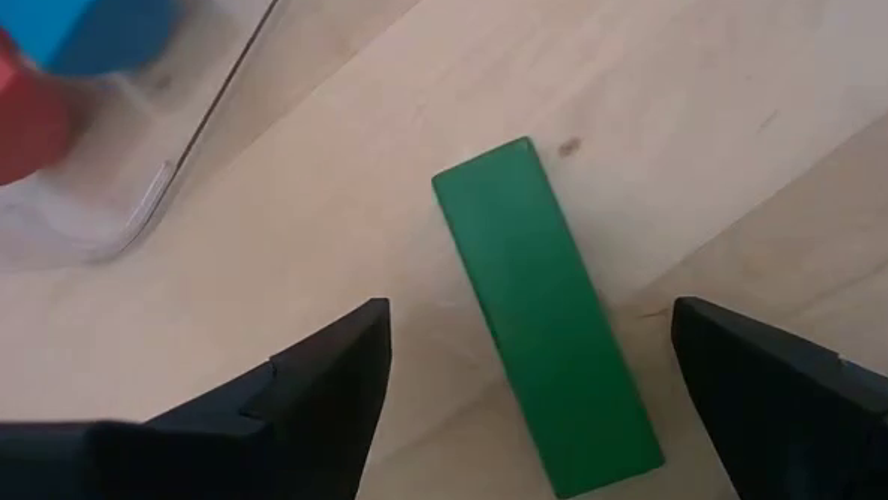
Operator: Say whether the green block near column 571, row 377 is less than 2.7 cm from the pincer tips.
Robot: yes
